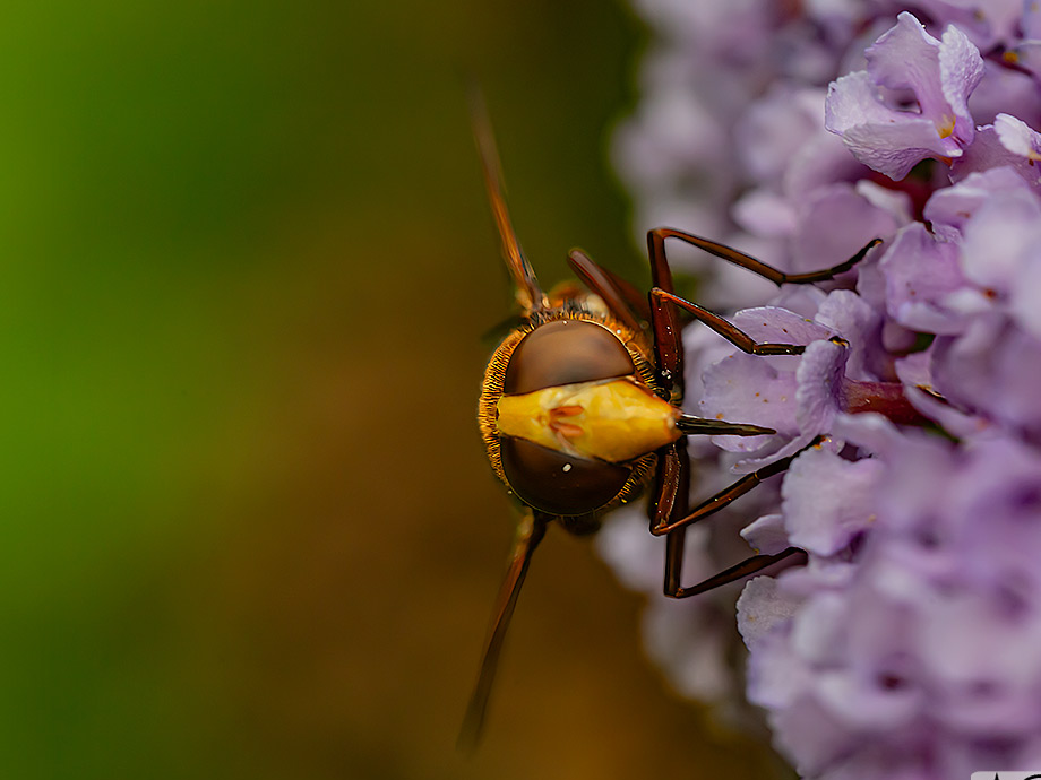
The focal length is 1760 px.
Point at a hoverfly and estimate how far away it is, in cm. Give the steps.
Position in the image: (601, 405)
Opposite edges: (475, 742), (651, 230)
Size in pixels = √((651 − 475)² + (742 − 230)²) = 541 px
Real size ≈ 2.1 cm
Distance from the camera = focal length × real size / size in pixels = 1760 × 2.1 / 541 = 6.8 cm
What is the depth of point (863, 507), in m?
0.06
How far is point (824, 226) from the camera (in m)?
0.07
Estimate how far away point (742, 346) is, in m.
0.06
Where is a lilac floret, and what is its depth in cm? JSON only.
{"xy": [928, 88], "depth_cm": 6.2}
